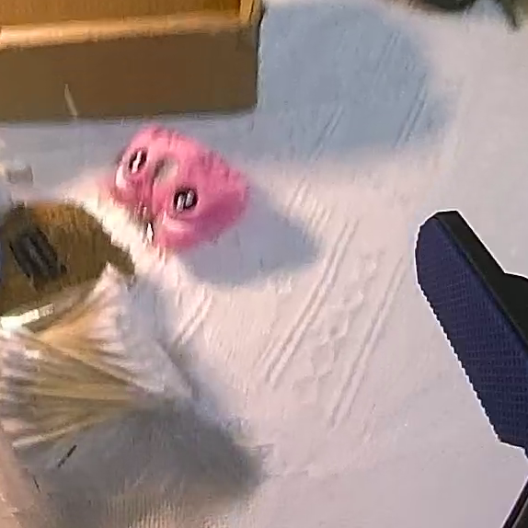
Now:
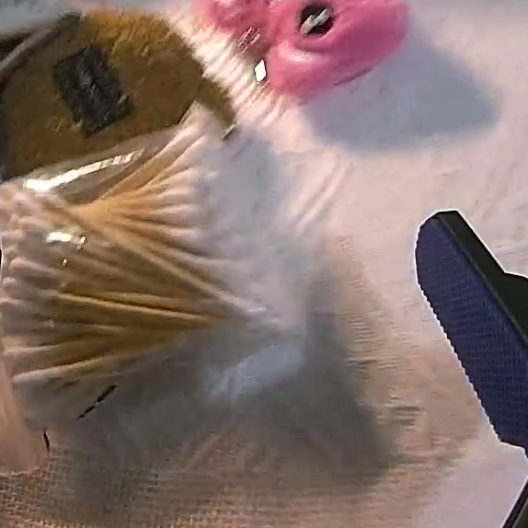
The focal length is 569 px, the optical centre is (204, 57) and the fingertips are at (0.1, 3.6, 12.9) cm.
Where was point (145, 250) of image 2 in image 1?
[88, 359]
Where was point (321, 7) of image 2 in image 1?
[189, 191]
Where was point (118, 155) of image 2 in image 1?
[61, 300]
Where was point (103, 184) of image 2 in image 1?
[54, 319]
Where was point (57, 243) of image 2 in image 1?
[31, 359]
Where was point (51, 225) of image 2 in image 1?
[24, 347]
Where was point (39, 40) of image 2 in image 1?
out of view
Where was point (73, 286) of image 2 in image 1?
[44, 384]
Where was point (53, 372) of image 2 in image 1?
[37, 439]
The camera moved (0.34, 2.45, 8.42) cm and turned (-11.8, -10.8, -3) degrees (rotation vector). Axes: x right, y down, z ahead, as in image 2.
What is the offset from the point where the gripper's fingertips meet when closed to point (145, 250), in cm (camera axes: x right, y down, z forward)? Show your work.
Match in image 1: (88, 359)
Lens distortion: too large to triangulate
Depth ≈ 12.7 cm
Right of the camera ≈ -1.4 cm
Down from the camera ≈ 4.5 cm
Offset = (right, down, depth) - fingertips = (-1.4, 4.5, 12.7) - (0.1, 3.6, 12.9) = (-1.5, 0.9, -0.2) cm
Would the fingertips close on that exact spot? yes
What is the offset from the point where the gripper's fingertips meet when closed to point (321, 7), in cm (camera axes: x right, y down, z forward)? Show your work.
Match in image 1: (189, 191)
Lens distortion: small
With the camera's turn undone = (189, 191) rotated by (11.8, 10.8, 3) degrees = (292, 74)
Parallax in y = 74 - 7 = 67 px
Pixels from centre = 74 - 57 = 17 px
Depth = (focal length · move down - pixels from centre · move ahead) / parallax = (569 · 2.45 - 17 · 8.42) / 67 = (1394.05 - 143.14) / 67 = 1250.91 / 67 = 18.7 cm
Right of the camera = (x - centre x) · depth / focal length = (321 - 204) · 18.7 / 569 = 3.8 cm
Down from the camera = (y - centre y) · depth / focal length = (7 - 57) · 18.7 / 569 = -1.6 cm
Offset = (right, down, depth) - fingertips = (3.8, -1.6, 18.7) - (0.1, 3.6, 12.9) = (3.7, -5.2, 5.8) cm
Would the fingertips close on that exact spot? no
